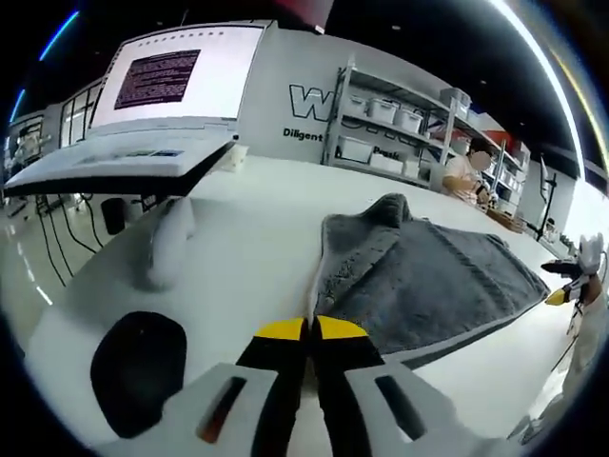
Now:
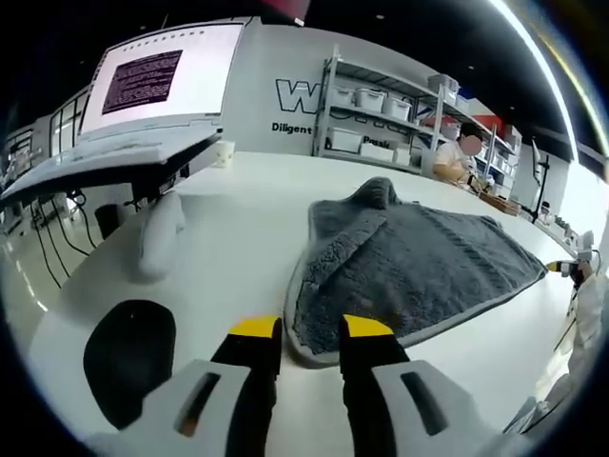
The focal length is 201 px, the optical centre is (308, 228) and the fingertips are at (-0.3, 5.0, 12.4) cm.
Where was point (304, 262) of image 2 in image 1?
[318, 276]
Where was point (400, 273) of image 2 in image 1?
[410, 292]
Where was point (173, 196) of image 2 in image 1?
[184, 202]
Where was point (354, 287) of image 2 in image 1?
[367, 303]
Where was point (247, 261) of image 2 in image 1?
[260, 273]
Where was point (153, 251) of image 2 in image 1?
[163, 260]
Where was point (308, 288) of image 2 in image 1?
[324, 301]
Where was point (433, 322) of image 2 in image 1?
[439, 339]
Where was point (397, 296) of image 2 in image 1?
[407, 314]
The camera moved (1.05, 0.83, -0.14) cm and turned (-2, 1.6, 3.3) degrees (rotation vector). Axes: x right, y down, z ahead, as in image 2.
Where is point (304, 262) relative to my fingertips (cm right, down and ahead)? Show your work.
Same point in image 1: (318, 276)
Lens distortion: small
With the camera's turn undone = (318, 276) rotated by (2, -1.6, -3.3) degrees = (315, 268)
Shift in x = 315 − 304 = 11 px
Pixels from centre = 315 − 308 = 7 px
Depth = (focal length × move right − pixels from centre × move ahead) ÷ shift = (201 × 1.05 − 7 × (-0.14)) ÷ 11 = (211.05 − (-0.98)) ÷ 11 = 212.03 ÷ 11 = 19.3 cm
Right of the camera = (x − centre x) × depth ÷ focal length = (304 − 308) × 19.3 ÷ 201 = -0.4 cm
Down from the camera = (y − centre y) × depth ÷ focal length = (262 − 228) × 19.3 ÷ 201 = 3.3 cm
Offset = (right, down, depth) − fingertips = (-0.4, 3.3, 19.3) − (-0.3, 5.0, 12.4) = (-0.1, -1.7, 6.9) cm
Between the fingers? no
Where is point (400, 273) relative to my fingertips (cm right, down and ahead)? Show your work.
Same point in image 1: (410, 292)
Lens distortion: too large to triangulate
Depth ≈ 20.1 cm
Right of the camera ≈ 10.1 cm
Down from the camera ≈ 5.0 cm
Offset = (right, down, depth) − fingertips = (10.1, 5.0, 20.1) − (-0.3, 5.0, 12.4) = (10.4, 0.0, 7.7) cm
Between the fingers? no
